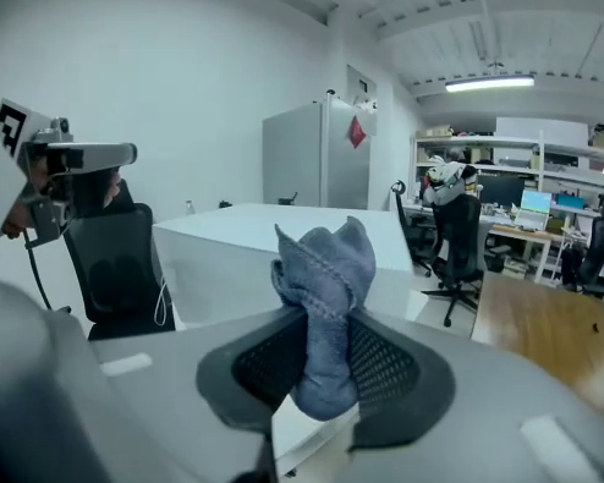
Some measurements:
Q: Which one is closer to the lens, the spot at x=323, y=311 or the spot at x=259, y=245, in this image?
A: the spot at x=323, y=311
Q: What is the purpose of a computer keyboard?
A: A computer keyboard is used to enter text and commands into a computer.
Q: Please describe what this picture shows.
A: A gripper holds a crumpled blue-grey fabric item in an office or workshop with a white table, black chairs, a wooden surface and cluttered shelves.
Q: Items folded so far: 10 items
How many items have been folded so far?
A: So far, 10 items have been folded.
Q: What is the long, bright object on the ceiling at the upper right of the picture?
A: A ceiling light
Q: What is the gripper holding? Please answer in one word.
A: Cloth
